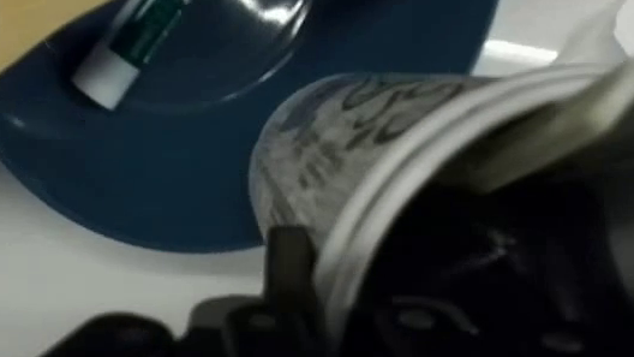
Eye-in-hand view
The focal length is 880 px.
Query: Work out which of the point at (19, 241) and the point at (111, 219) is closer to the camera.
A) the point at (111, 219)
B) the point at (19, 241)
Result: A) the point at (111, 219)
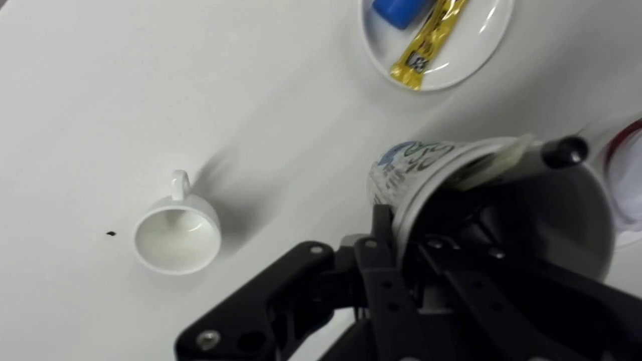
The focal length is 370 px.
Query: Work out which of the point at (383, 55) and the point at (215, 321) is closer to the camera.
A) the point at (215, 321)
B) the point at (383, 55)
Result: A) the point at (215, 321)
